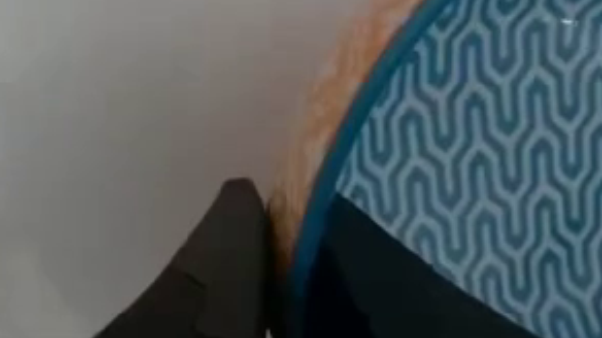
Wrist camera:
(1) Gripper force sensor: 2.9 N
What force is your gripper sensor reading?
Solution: My gripper force sensor reads 2.9 N.
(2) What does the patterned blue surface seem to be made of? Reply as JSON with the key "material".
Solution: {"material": "possibly fabric, but unclear"}
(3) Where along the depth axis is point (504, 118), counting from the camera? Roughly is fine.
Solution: Around 13 cm.
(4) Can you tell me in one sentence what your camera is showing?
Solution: A blurry close-up shows dark gripper fingers at the curved, blue-trimmed edge of something with a blue and pale geometric pattern, next to a plain greyish surface.
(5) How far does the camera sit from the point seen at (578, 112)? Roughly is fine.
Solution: Around 13 cm.
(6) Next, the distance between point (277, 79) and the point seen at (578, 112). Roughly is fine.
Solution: Around 6 cm.
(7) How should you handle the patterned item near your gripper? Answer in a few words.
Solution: Grip its edge gently.
